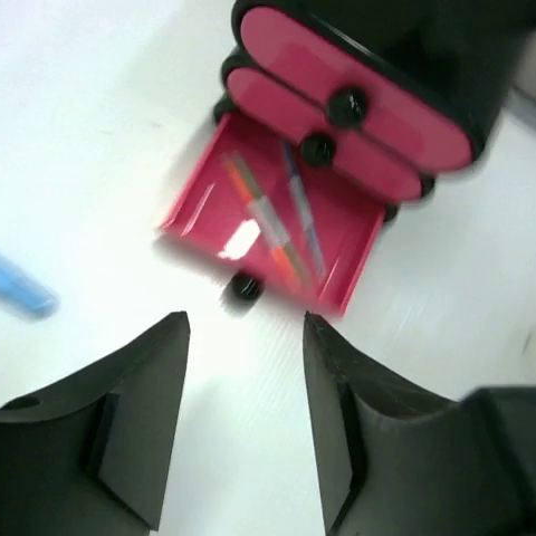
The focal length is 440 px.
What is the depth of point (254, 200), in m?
0.414
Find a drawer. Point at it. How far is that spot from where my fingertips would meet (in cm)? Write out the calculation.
Where the fingertips would meet: pixel (242, 323), depth ≈ 14.9 cm
Drawer: pixel (281, 45), depth ≈ 28.6 cm
Ahead = object depth - fingertip depth = 28.6 - 14.9 = 13.7 cm
Right of the fingertips ≈ 2.0 cm
Down from the fingertips ≈ -16.5 cm
Straight-line distance = sqrt(ahead^2 + right^2 + down^2) = sqrt(13.7^2 + 2.0^2 + (-16.5)^2) = 21.5 cm
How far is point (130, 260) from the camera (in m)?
0.382
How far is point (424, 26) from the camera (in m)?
0.279
